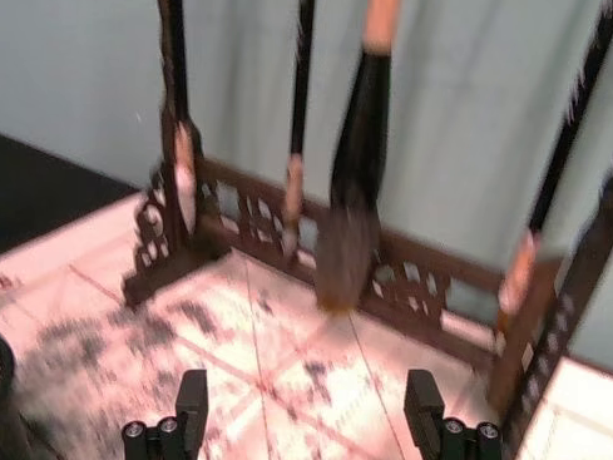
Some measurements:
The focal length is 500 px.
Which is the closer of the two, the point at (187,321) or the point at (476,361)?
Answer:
point at (476,361)
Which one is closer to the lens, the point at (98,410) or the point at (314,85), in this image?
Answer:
point at (98,410)
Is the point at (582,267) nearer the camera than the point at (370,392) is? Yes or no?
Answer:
Yes.
